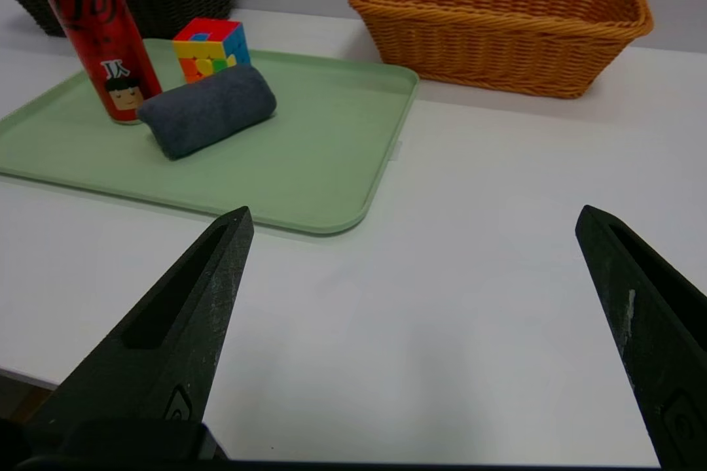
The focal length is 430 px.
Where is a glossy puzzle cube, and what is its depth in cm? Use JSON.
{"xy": [211, 48], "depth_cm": 42.7}
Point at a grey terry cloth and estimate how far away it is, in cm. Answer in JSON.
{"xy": [197, 113], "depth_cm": 36.9}
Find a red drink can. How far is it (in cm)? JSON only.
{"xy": [98, 21], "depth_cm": 35.3}
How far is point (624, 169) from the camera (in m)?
0.37
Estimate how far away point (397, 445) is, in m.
0.22
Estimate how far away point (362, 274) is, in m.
0.29
